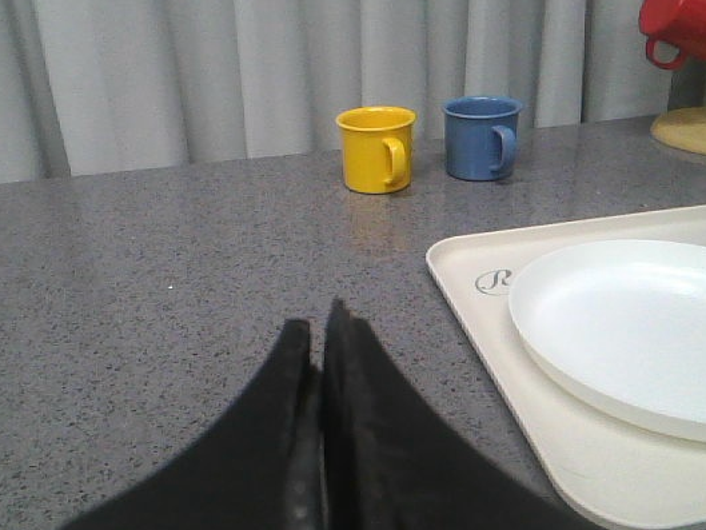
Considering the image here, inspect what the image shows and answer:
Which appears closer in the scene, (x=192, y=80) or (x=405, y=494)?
(x=405, y=494)

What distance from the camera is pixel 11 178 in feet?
2.317

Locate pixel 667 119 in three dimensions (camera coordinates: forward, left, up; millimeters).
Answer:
(757, -359, 167)

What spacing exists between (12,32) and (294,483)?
28.30 inches

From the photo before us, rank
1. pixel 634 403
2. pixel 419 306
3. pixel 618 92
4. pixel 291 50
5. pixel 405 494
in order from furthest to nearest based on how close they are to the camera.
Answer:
1. pixel 618 92
2. pixel 291 50
3. pixel 419 306
4. pixel 634 403
5. pixel 405 494

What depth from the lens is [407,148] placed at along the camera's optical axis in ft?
1.993

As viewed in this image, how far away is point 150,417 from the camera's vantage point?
1.185ft

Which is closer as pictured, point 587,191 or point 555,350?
point 555,350

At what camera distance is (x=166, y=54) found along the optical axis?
67.5 cm

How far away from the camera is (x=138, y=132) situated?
70.5 centimetres

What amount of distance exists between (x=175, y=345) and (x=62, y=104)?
39.1cm

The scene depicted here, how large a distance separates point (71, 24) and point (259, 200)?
265 millimetres

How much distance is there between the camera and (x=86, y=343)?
0.428m

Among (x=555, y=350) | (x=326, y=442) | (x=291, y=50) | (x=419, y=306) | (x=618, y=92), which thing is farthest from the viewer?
(x=618, y=92)

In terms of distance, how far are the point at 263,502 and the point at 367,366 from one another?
0.036 metres

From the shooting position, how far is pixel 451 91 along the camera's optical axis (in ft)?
2.512

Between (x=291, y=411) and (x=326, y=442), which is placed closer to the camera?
(x=291, y=411)

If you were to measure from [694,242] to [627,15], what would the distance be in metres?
0.367

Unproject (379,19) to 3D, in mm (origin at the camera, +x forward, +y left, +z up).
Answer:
(697, -29, 267)

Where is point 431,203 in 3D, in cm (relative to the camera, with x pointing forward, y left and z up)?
(60.5, -7.3, 5.7)

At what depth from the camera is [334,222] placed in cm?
57.6

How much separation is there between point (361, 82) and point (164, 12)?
22.5 centimetres

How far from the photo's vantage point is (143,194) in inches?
26.05
